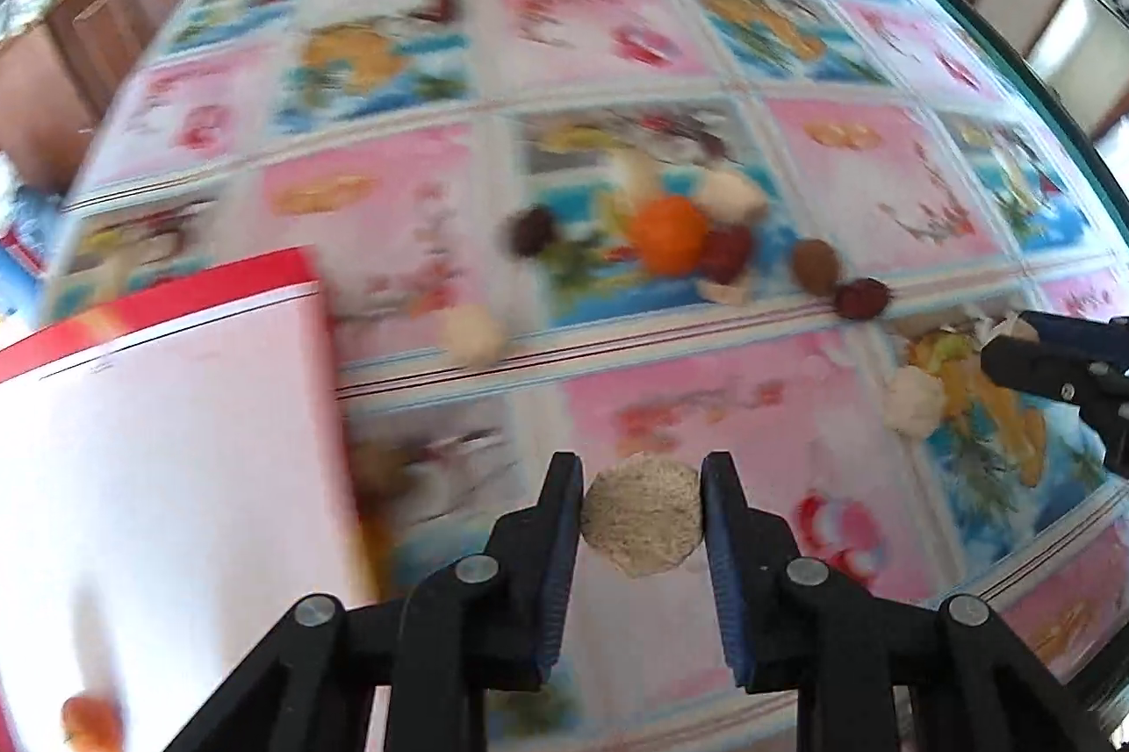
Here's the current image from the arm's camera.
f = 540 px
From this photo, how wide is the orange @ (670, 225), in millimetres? 30 mm
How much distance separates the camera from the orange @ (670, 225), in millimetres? 208 mm
